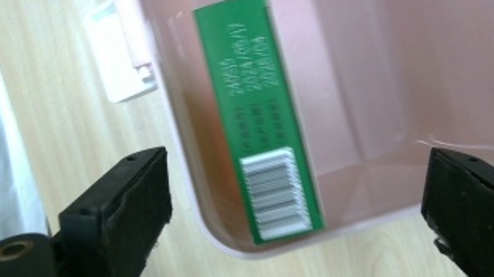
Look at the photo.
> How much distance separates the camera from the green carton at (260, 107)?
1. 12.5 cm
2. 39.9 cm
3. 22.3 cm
1
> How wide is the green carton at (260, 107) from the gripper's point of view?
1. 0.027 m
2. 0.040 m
1
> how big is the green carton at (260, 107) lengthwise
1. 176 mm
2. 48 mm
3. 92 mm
3
